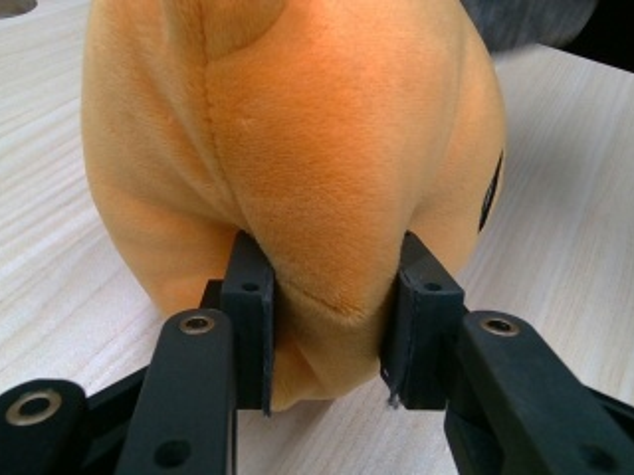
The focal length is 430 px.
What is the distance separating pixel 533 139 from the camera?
0.262 meters

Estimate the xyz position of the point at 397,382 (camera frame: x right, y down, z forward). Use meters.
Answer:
(0.015, 0.027, 0.081)

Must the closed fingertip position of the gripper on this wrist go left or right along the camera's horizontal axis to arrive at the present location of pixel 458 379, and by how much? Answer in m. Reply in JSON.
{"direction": "right", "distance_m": 0.022}

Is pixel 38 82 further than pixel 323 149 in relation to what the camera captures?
Yes

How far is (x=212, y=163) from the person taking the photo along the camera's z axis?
0.076m

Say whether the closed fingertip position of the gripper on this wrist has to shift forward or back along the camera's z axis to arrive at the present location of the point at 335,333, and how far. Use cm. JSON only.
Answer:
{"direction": "back", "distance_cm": 3.1}

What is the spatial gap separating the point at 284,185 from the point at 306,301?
23 mm

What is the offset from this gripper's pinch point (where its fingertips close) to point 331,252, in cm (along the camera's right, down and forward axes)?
(0.1, -0.5, -3.9)

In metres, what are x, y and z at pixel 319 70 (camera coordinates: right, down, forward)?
(0.000, -0.025, 0.065)

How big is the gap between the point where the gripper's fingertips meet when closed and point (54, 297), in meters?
0.108

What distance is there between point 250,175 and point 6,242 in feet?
0.490

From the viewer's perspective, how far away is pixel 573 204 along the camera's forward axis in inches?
8.88

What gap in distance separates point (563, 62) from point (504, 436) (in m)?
0.362

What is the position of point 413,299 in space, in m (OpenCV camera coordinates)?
(0.016, 0.011, 0.075)

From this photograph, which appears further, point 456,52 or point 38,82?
point 38,82

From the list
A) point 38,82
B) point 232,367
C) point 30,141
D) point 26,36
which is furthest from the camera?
point 26,36

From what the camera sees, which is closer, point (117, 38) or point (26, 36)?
point (117, 38)

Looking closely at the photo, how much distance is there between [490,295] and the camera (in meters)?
0.181

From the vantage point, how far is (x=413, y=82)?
0.232ft

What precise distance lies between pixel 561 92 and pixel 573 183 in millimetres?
103

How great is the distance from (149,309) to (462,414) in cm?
12.0

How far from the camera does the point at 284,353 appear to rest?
89 millimetres

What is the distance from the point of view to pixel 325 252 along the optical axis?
0.075 metres

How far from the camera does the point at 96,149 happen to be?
92 mm

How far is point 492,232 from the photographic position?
205 mm

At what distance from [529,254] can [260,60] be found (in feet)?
0.565

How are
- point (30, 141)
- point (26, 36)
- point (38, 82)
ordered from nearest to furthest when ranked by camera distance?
point (30, 141)
point (38, 82)
point (26, 36)
